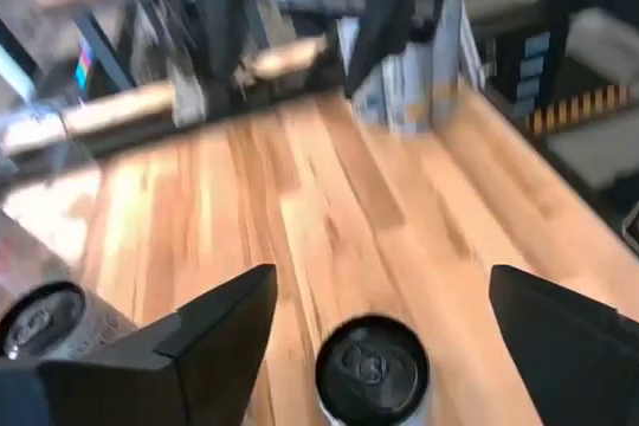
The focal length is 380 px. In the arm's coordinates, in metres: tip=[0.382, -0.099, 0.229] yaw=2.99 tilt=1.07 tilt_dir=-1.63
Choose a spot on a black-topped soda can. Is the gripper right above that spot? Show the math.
Black-topped soda can: at (370, 367)
Spot straight below the gripper: (409, 379)
Offset right in the image ~ -0.017 m
Offset up in the image ~ 0.005 m
Image right, in the arm's axes = (cos(yaw), sin(yaw)) = (cos(2.99), sin(2.99)) = (-0.989, 0.151)
Image up, in the arm's axes = (-sin(yaw), cos(yaw)) = (-0.151, -0.989)
Move = offset right * image right + offset up * image up = -0.017 * (-0.989, 0.151) + 0.005 * (-0.151, -0.989) = (0.016, -0.008) m
Target = tip + move = (0.382, -0.099) + (0.016, -0.008) = (0.398, -0.107) m
Length of the move = sqrt(0.016**2 + (-0.008)**2) = 0.018 m
Lined up (within 0.02 m)? 0.018 < 0.02, so yes
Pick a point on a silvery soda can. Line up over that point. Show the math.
Silvery soda can: at (60, 323)
Spot straight below the gripper: (409, 379)
Offset right in the image ~ -0.200 m
Offset up in the image ~ 0.041 m
Image right, in the arm's axes = (cos(yaw), sin(yaw)) = (cos(2.99), sin(2.99)) = (-0.989, 0.151)
Image up, in the arm's axes = (-sin(yaw), cos(yaw)) = (-0.151, -0.989)
Move = offset right * image right + offset up * image up = -0.200 * (-0.989, 0.151) + 0.041 * (-0.151, -0.989) = (0.192, -0.071) m
Target = tip + move = (0.382, -0.099) + (0.192, -0.071) = (0.574, -0.170) m
Length of the move = sqrt(0.192**2 + (-0.071)**2) = 0.205 m
Lined up already (within 0.02 m)? 0.205 >= 0.02, so no
